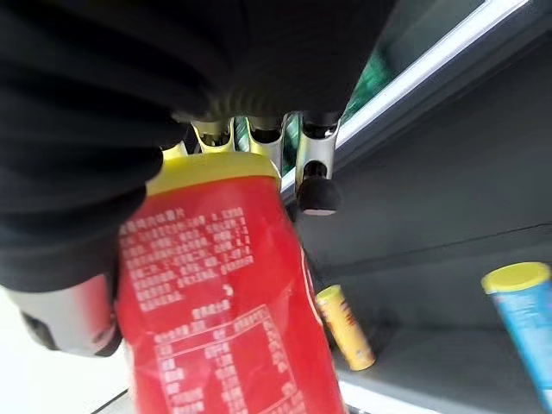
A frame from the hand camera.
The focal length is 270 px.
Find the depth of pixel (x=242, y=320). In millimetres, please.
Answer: 81
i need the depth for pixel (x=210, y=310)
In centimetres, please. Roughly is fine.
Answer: 8
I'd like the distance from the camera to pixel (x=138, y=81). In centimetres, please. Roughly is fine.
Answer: 5
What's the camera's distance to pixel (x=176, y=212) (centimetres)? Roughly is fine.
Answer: 8
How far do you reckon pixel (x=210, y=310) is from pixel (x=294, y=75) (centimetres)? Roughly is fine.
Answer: 7
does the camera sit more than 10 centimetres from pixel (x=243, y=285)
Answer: Nope
